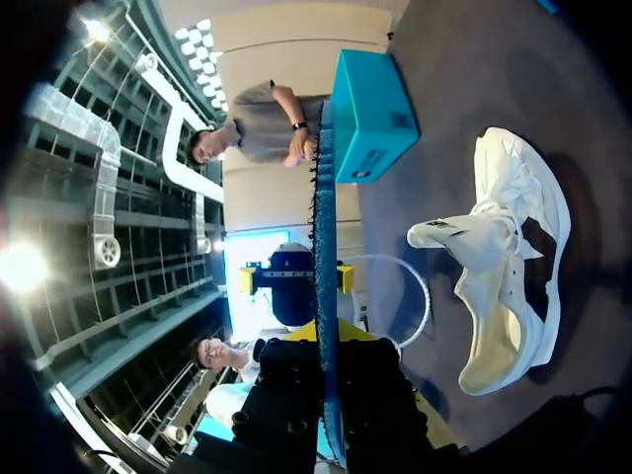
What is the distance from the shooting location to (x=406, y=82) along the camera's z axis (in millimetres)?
364

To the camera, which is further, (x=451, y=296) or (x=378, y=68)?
(x=378, y=68)

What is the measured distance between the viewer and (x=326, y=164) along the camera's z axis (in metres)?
0.085

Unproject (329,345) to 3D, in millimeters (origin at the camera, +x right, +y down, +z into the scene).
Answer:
(0, 40, 74)

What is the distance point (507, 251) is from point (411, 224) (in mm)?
373

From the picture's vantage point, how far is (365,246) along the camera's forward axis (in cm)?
91.9

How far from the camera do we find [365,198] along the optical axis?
2.755ft

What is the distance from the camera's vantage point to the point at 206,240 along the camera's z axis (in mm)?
5190

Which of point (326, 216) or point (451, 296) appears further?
point (451, 296)

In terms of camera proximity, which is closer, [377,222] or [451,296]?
[451,296]

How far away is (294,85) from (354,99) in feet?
6.529

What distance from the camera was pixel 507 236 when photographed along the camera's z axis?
12.4 cm

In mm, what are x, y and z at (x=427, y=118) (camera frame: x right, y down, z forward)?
(197, -251, 335)

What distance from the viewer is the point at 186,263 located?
502.8cm

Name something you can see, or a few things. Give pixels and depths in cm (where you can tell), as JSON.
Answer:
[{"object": "shoe", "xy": [513, 266]}, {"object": "insole", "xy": [323, 238], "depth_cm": 7.8}]

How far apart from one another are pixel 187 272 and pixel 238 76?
551.1 centimetres

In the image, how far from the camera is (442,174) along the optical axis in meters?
0.331

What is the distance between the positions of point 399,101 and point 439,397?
687mm
